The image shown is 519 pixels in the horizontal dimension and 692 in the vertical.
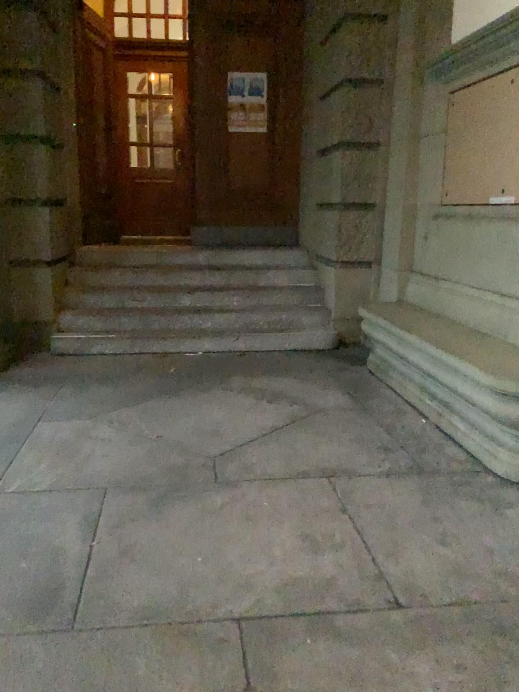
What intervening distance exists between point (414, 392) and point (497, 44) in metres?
2.12

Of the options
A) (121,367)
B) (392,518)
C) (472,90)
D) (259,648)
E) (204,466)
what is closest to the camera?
(259,648)

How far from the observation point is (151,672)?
1744 millimetres

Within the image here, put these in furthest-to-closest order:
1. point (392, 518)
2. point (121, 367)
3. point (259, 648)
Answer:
point (121, 367) > point (392, 518) > point (259, 648)

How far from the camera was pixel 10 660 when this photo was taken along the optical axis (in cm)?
178

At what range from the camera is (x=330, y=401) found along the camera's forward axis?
414 cm

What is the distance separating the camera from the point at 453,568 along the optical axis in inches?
89.2

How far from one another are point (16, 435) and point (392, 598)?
88.7 inches

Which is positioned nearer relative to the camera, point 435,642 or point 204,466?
point 435,642

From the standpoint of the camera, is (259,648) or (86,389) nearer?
(259,648)

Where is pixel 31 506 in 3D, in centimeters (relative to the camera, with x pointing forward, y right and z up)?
(268, -94, -66)

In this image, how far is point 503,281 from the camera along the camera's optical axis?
12.2ft

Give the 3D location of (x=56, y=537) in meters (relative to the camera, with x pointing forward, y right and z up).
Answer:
(2.43, -0.76, -0.71)

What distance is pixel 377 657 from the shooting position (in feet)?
5.94

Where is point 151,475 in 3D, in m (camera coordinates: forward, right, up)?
(2.99, -0.49, -0.59)

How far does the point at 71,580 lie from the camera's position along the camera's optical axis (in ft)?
7.07

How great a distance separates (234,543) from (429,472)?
112 cm

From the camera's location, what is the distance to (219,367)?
4.93m

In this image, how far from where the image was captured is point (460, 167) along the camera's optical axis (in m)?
4.40

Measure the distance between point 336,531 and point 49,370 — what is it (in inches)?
117

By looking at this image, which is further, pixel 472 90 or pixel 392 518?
pixel 472 90

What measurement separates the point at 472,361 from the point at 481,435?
373mm

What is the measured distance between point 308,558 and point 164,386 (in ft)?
7.68
